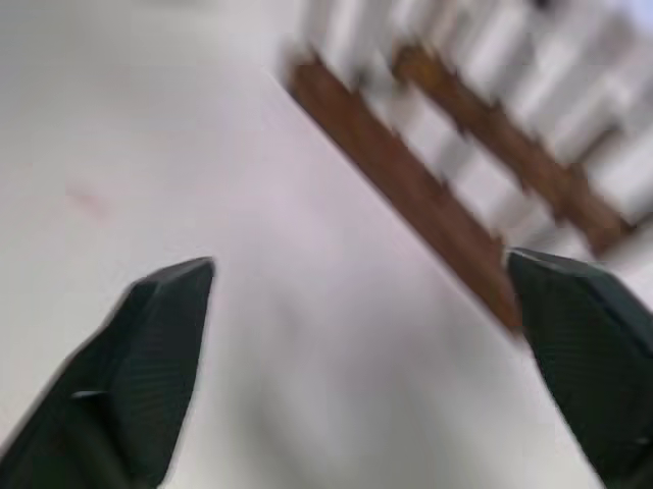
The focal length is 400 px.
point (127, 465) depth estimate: 62 millimeters.
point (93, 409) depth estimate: 56 millimeters.
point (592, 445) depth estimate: 68 millimeters.
